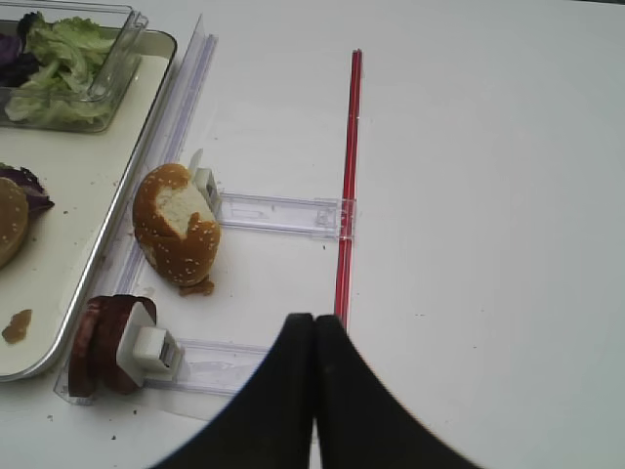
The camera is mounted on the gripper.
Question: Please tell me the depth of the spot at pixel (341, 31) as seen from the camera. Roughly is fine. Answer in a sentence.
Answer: The depth is 556 millimetres.

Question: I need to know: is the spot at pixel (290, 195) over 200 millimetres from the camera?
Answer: yes

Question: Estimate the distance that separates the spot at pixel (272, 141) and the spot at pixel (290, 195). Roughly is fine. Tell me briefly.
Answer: About 68 millimetres.

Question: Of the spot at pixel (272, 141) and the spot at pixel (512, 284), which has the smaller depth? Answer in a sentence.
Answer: The nearer one is the spot at pixel (512, 284).

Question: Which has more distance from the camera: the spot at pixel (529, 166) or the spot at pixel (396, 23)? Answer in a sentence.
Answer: I'd go with the spot at pixel (396, 23).

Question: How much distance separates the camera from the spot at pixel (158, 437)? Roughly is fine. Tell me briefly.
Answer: Maybe 304 millimetres.

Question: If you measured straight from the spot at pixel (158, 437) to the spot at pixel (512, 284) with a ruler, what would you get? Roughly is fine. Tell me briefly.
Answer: About 277 millimetres, straight-line.

